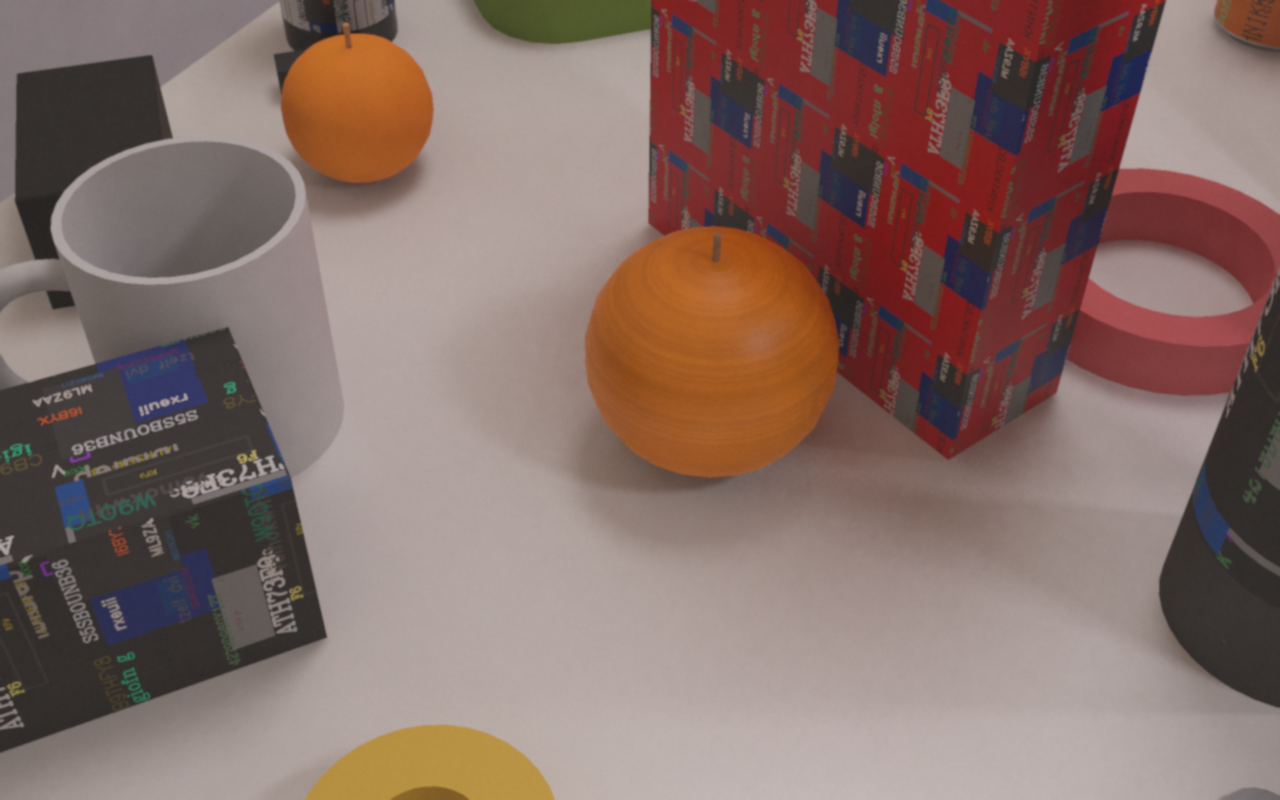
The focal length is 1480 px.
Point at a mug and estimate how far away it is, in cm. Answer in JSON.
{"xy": [194, 231], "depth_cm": 50.9}
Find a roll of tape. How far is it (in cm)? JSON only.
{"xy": [1169, 340], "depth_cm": 52.1}
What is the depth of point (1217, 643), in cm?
43.9
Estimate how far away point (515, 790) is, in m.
0.395
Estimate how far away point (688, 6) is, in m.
0.520
